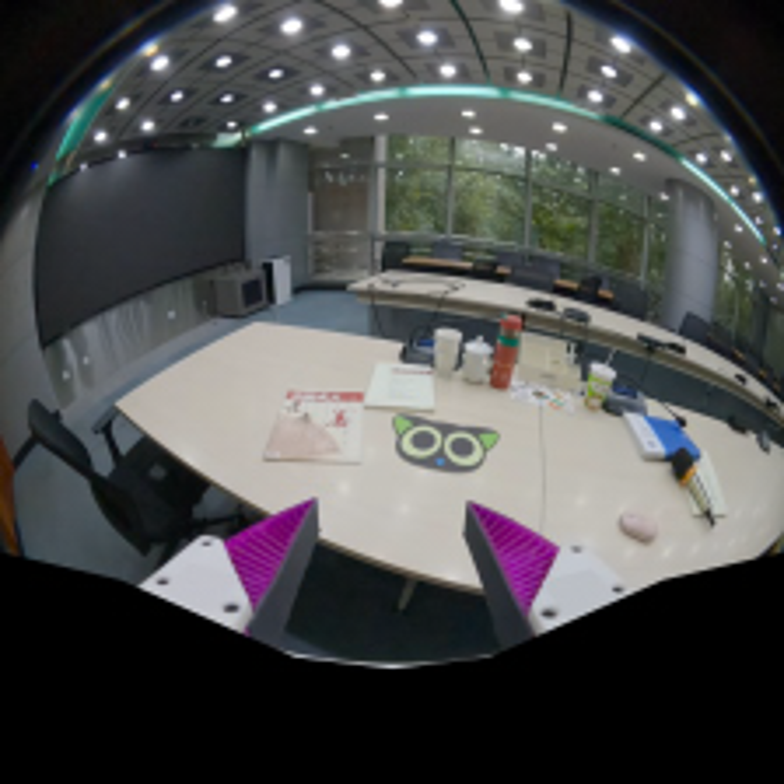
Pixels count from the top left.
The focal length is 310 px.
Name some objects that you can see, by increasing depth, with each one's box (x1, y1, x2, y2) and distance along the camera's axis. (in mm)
1. magazine: [262, 392, 364, 462]; 718 mm
2. green and white cup: [584, 364, 616, 410]; 751 mm
3. red bottle: [490, 315, 522, 388]; 852 mm
4. white paper notebook: [364, 364, 434, 410]; 880 mm
5. white lidded mug: [462, 336, 494, 385]; 884 mm
6. black office chair: [612, 280, 648, 318]; 2530 mm
7. black office chair: [508, 262, 556, 294]; 2549 mm
8. black office chair: [578, 276, 602, 304]; 2561 mm
9. black office chair: [430, 242, 462, 259]; 4248 mm
10. black office chair: [382, 242, 410, 273]; 4507 mm

